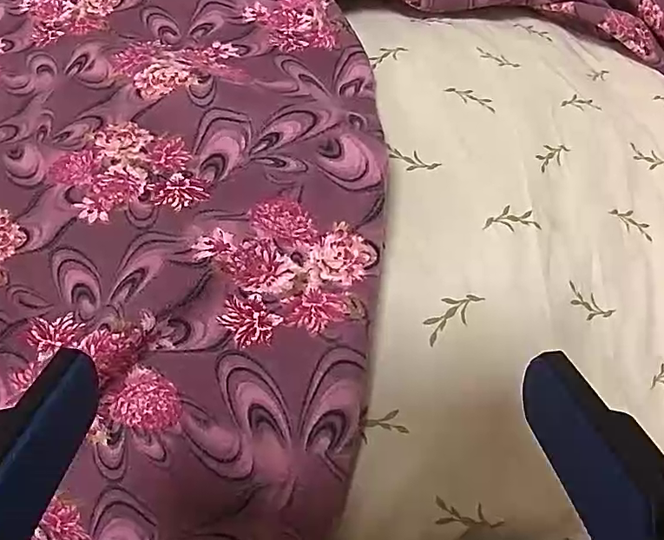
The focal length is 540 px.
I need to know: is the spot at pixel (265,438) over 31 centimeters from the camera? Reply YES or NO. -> NO
